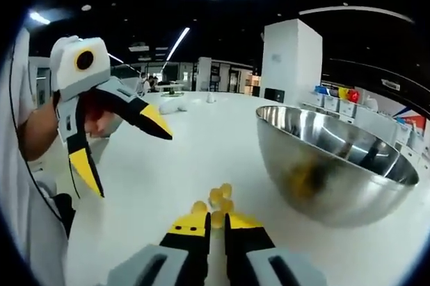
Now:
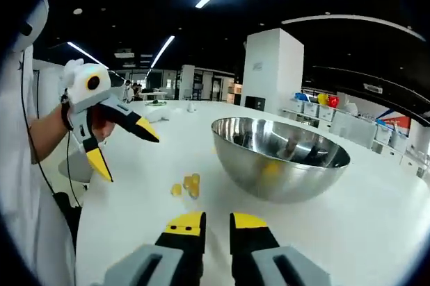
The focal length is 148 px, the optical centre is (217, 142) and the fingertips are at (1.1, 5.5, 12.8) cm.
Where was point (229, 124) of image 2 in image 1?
[277, 113]
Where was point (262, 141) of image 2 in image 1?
[312, 138]
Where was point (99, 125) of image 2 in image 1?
[95, 117]
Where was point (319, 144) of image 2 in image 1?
[381, 146]
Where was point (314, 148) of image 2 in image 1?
[373, 151]
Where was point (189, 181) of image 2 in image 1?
[216, 194]
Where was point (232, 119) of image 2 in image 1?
[279, 107]
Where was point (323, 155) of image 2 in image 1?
[384, 160]
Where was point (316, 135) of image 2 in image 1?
[371, 135]
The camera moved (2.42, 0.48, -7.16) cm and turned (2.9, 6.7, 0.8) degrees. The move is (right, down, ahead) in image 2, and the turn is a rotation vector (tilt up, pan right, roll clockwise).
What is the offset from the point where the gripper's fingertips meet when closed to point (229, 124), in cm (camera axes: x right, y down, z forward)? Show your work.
In image 1: (277, 113)
Lens distortion: too large to triangulate
Depth by eye ≈ 24.2 cm
Right of the camera = (x − centre x) × depth / focal length = (229 − 217) × 24.2 / 148 = 2.0 cm
Down from the camera = (y − centre y) × depth / focal length = (124 − 142) × 24.2 / 148 = -2.9 cm
Offset = (right, down, depth) − fingertips = (2.0, -2.9, 24.2) − (1.1, 5.5, 12.8) = (0.9, -8.4, 11.4) cm
Would the fingertips close on that exact spot? no
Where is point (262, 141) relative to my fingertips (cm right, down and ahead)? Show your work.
In image 1: (312, 138)
Lens distortion: too large to triangulate
Depth by eye ≈ 24.8 cm
Right of the camera ≈ 7.9 cm
Down from the camera ≈ -0.1 cm
Offset = (right, down, depth) − fingertips = (7.9, -0.1, 24.8) − (1.1, 5.5, 12.8) = (6.8, -5.6, 12.0) cm
Would the fingertips close on that exact spot? no
